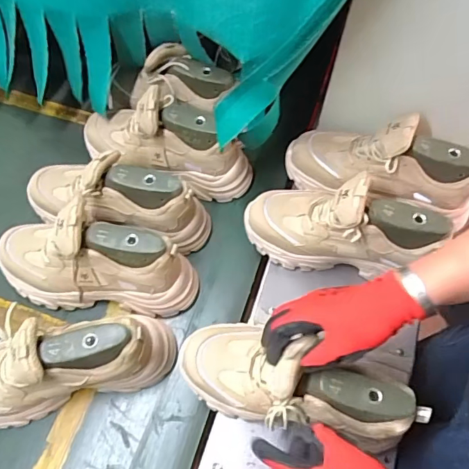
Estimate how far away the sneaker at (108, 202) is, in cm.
69.5
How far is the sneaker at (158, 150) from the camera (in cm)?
73.5
